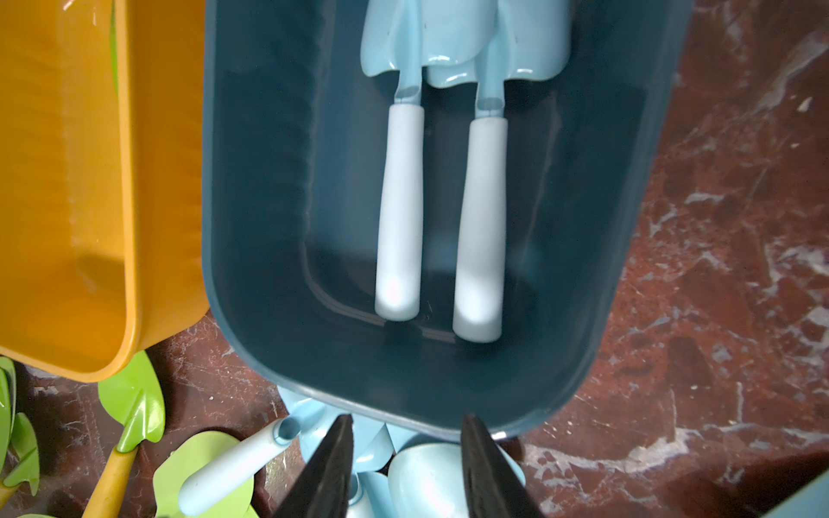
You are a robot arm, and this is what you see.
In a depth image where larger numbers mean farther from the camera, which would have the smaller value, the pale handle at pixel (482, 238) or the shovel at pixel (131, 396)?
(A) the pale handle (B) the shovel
(A) the pale handle
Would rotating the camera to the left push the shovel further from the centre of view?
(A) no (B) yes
(A) no
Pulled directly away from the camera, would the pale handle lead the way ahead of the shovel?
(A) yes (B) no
(B) no
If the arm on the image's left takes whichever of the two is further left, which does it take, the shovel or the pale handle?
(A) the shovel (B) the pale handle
(A) the shovel
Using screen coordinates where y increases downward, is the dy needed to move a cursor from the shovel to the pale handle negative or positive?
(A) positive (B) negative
(B) negative
